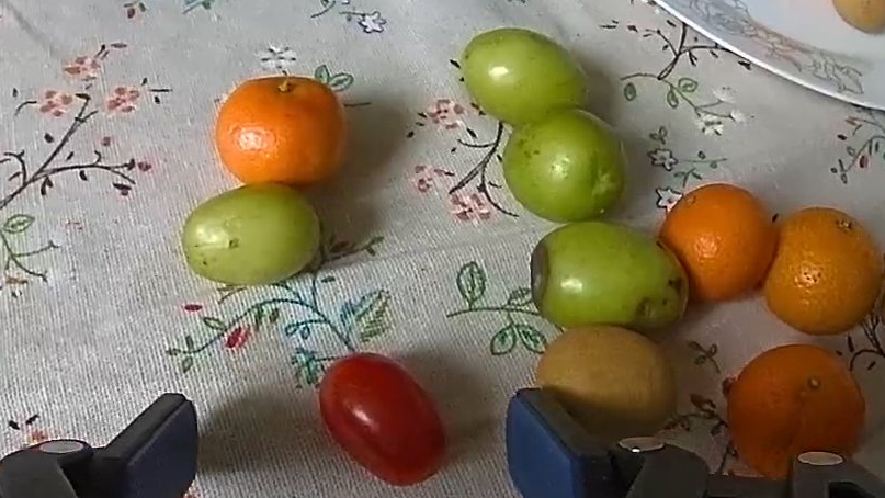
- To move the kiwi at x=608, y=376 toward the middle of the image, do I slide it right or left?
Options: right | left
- left
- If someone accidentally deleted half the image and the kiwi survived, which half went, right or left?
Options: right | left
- left
